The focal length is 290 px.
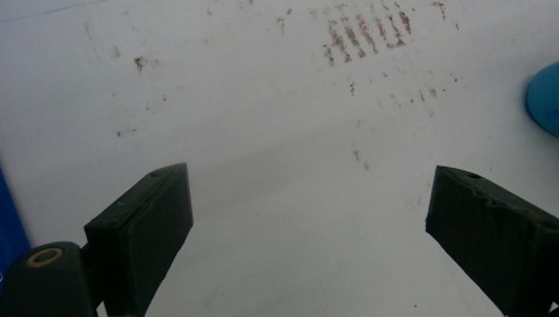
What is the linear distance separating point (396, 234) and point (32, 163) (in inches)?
8.55

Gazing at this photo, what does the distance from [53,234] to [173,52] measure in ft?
0.390

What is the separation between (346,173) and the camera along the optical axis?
0.609 feet

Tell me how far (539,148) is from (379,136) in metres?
0.139

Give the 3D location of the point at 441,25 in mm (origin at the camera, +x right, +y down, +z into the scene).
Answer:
(119, -98, 210)

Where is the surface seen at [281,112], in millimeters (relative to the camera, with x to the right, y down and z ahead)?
(1, -29, 180)

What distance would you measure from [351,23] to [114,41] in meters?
0.149

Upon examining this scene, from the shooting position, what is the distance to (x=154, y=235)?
71 mm

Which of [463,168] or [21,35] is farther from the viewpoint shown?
[463,168]

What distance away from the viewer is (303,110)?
7.19 inches

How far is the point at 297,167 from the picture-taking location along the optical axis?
0.588 feet

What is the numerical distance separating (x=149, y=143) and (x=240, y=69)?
69 millimetres

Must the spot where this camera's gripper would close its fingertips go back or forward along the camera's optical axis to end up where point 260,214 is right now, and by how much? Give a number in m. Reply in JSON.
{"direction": "forward", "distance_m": 0.059}

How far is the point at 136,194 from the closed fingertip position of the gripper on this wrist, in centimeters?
6.1

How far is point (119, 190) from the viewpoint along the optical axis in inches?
6.20

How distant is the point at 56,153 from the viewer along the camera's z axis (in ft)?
0.500

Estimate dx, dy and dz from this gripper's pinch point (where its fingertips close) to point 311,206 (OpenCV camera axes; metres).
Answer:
(0.010, 0.022, 0.066)

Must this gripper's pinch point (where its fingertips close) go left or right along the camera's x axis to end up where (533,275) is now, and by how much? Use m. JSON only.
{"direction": "right", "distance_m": 0.043}

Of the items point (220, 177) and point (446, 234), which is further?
point (220, 177)

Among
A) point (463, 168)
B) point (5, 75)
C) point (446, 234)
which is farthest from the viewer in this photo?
point (463, 168)

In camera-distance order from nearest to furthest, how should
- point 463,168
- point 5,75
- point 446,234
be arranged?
point 446,234
point 5,75
point 463,168

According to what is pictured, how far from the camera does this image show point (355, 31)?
0.638 feet

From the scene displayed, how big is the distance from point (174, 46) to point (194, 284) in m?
0.139

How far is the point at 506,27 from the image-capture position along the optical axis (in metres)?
0.223

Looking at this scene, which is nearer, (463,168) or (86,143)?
(86,143)

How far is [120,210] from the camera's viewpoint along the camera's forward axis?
0.066 meters

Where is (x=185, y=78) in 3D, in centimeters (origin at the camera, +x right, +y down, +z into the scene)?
(-5.6, -4.7, 16.9)
